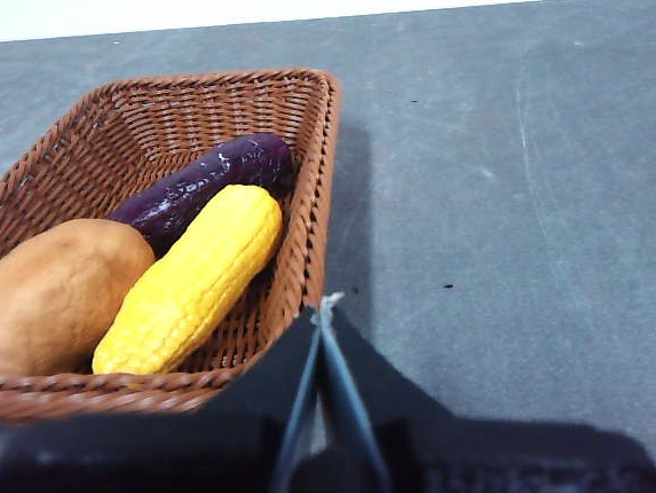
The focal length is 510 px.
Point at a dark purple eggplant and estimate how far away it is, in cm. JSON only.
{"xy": [255, 159], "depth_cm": 33.1}
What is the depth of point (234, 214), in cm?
27.3
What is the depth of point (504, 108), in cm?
45.6
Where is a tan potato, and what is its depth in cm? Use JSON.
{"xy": [37, 312], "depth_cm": 21.9}
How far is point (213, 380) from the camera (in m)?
0.179
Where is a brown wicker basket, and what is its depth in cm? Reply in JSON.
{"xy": [133, 131], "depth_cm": 40.8}
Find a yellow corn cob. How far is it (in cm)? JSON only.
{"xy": [179, 300], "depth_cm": 23.1}
